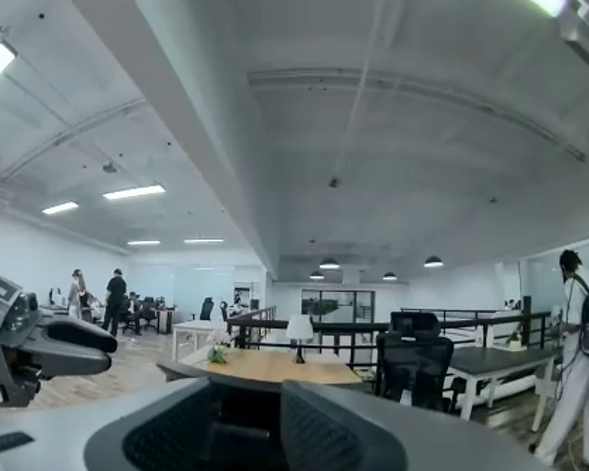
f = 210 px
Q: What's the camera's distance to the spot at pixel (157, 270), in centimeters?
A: 549.6 centimeters from the camera.
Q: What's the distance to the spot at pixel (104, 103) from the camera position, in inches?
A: Looks like 70.6 inches.
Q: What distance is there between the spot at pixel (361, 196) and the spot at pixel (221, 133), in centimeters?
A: Straight line: 398.2 centimeters.
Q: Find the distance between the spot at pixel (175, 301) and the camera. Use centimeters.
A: About 535.2 centimeters from the camera.
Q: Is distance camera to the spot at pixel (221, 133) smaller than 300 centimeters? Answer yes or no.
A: yes
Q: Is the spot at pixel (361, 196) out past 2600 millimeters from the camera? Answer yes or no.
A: yes
